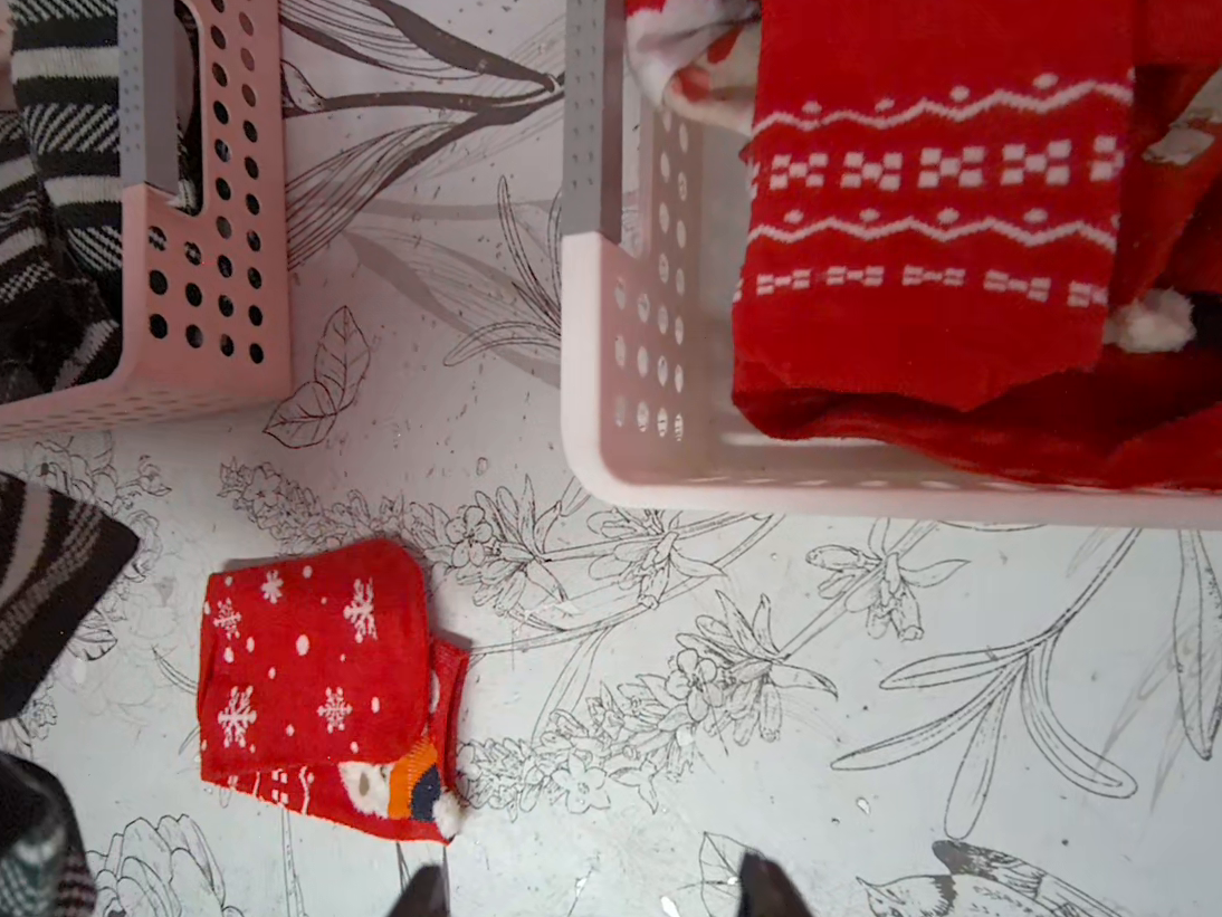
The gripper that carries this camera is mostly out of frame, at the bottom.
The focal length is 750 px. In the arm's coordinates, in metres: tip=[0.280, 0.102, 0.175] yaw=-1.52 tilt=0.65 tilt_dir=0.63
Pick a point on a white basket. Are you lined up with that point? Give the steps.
White basket: at (660, 436)
Spot straight below the gripper: (789, 683)
Error right in the image ≈ -0.030 m
Error up in the image ≈ 0.073 m
Image right, in the arm's axes = (cos(yaw), sin(yaw)) = (cos(-1.52), sin(-1.52)) = (0.051, -0.999)
Image up, in the arm's axes = (-sin(yaw), cos(yaw)) = (0.999, 0.051)
Move = error right × image right + error up × image up = -0.030 × (0.051, -0.999) + 0.073 × (0.999, 0.051) = (0.071, 0.034) m
Goal = tip + move = (0.280, 0.102) + (0.071, 0.034) = (0.351, 0.136) m
Distance to move = √(0.071² + 0.034²) = 0.079 m
Lined up (within 0.02 m)? 0.079 ≥ 0.02, so no
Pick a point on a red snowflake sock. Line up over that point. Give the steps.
Red snowflake sock: at (333, 683)
Spot straight below the gripper: (789, 683)
Error right in the image ≈ -0.176 m
Error up in the image ≈ -0.011 m
Image right, in the arm's axes = (cos(yaw), sin(yaw)) = (cos(-1.52), sin(-1.52)) = (0.051, -0.999)
Image up, in the arm's axes = (-sin(yaw), cos(yaw)) = (0.999, 0.051)
Move = error right × image right + error up × image up = -0.176 × (0.051, -0.999) + (-0.011) × (0.999, 0.051) = (-0.020, 0.175) m
Goal = tip + move = (0.280, 0.102) + (-0.020, 0.175) = (0.260, 0.277) m
Distance to move = √((-0.020)² + 0.175²) = 0.176 m
Already lined up (within 0.02 m)? 0.176 ≥ 0.02, so no
